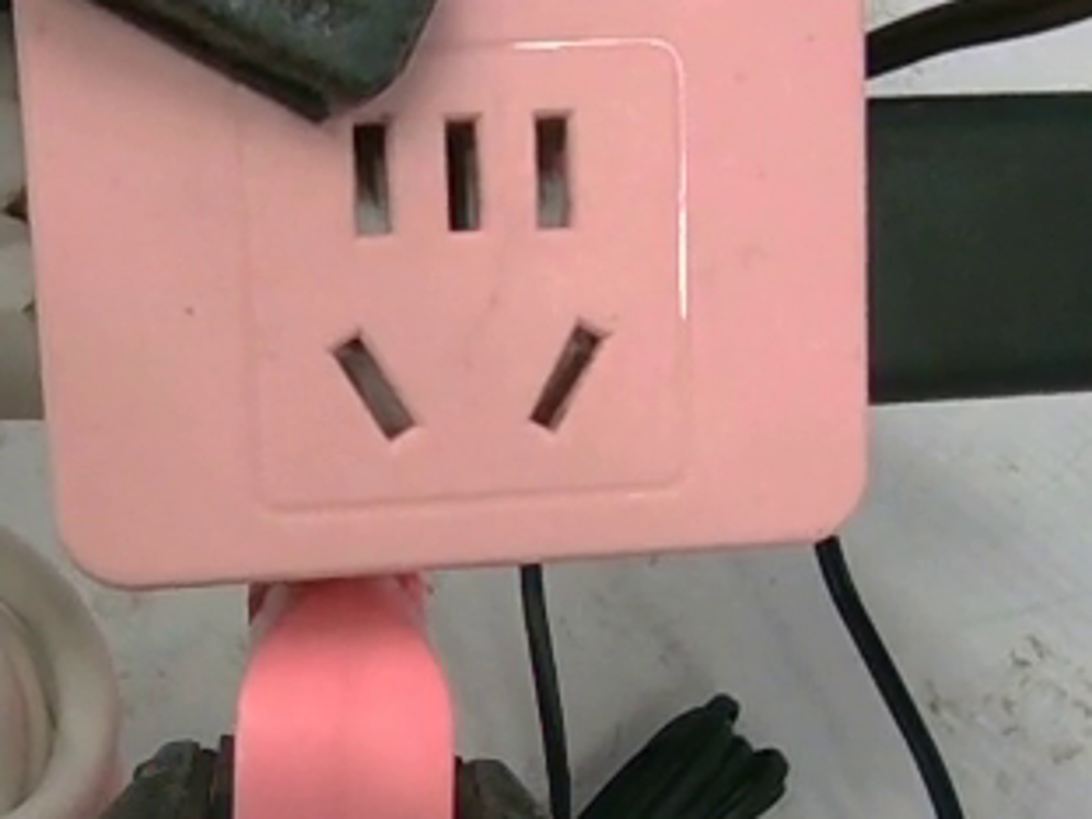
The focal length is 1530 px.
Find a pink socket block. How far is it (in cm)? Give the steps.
Location: (460, 327)
Opposite edges: (34, 187), (862, 137)
Span in pixels = sqrt((862 - 34)**2 + (187 - 137)**2) = 830 px
True span ~ 5.8 cm
Distance = focal length * true span / span in pixels = 1530 * 5.8 / 830 = 10.7 cm
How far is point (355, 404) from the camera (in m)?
0.108
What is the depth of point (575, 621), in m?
0.253
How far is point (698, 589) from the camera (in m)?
0.253
